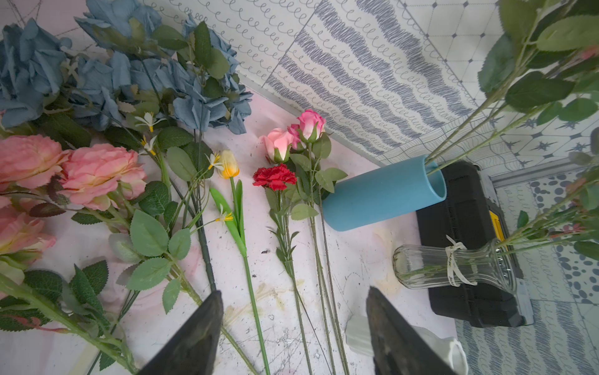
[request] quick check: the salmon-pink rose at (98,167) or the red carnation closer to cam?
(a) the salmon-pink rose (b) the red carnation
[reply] a
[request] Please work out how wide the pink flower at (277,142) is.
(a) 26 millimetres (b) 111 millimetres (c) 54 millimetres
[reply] c
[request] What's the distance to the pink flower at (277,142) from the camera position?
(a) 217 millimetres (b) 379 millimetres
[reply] b
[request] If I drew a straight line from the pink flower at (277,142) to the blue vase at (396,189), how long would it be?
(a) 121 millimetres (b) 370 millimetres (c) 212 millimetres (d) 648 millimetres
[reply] c
